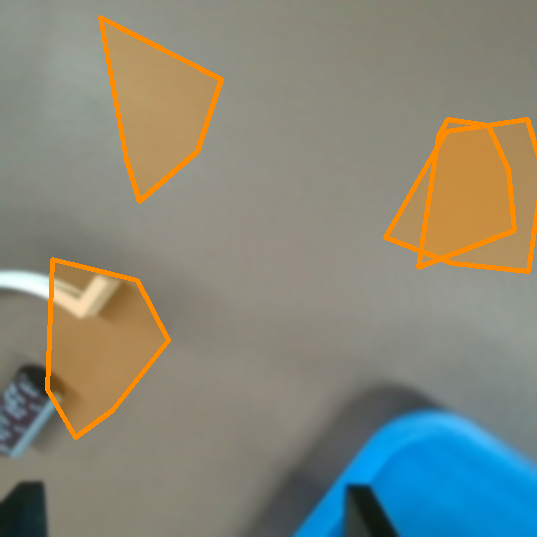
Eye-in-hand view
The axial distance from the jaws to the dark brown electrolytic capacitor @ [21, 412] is 11 centimeters.
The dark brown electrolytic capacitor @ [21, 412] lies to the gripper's left.
